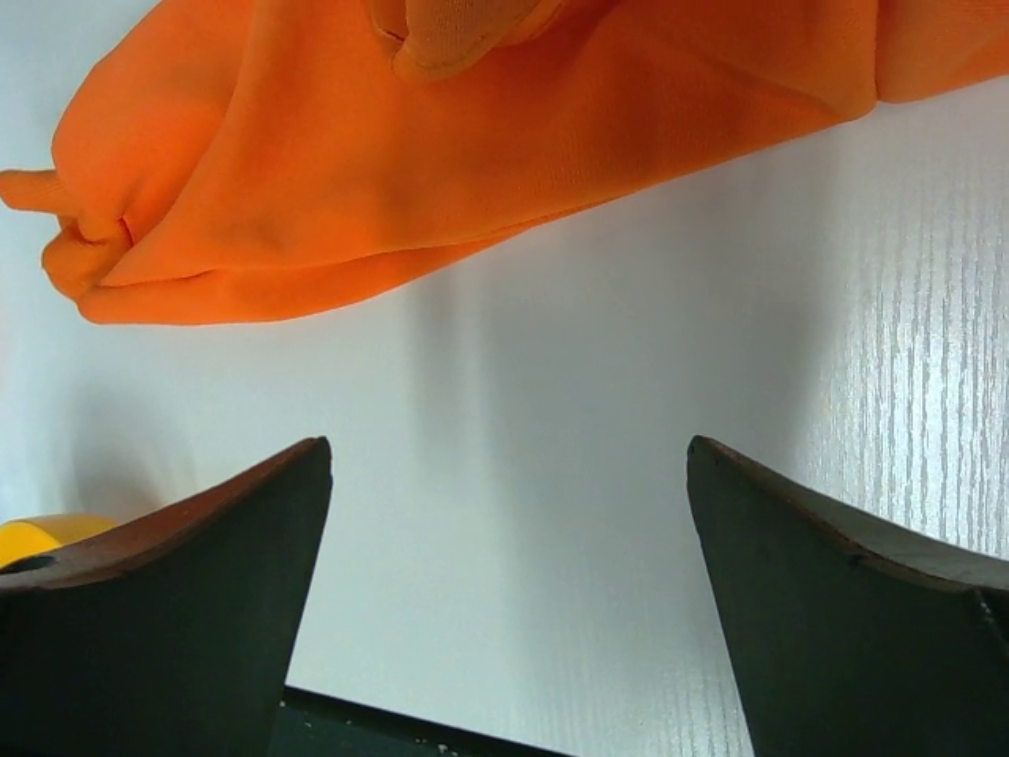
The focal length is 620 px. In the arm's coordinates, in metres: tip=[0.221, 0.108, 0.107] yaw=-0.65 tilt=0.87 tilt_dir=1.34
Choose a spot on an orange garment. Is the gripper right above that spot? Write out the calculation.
Orange garment: at (473, 158)
Spot straight below the gripper: (618, 401)
Offset right in the picture ~ -0.046 m
Offset up in the picture ~ 0.088 m
Picture right, in the arm's axes = (cos(yaw), sin(yaw)) = (cos(-0.65), sin(-0.65)) = (0.796, -0.605)
Picture up, in the arm's axes = (-sin(yaw), cos(yaw)) = (0.605, 0.796)
Move = offset right * picture right + offset up * picture up = -0.046 * (0.796, -0.605) + 0.088 * (0.605, 0.796) = (0.017, 0.098) m
New position = tip + move = (0.221, 0.108) + (0.017, 0.098) = (0.238, 0.206) m
Length of the move = sqrt(0.017**2 + 0.098**2) = 0.099 m
Lined up (within 0.02 m)? 0.099 >= 0.02, so no
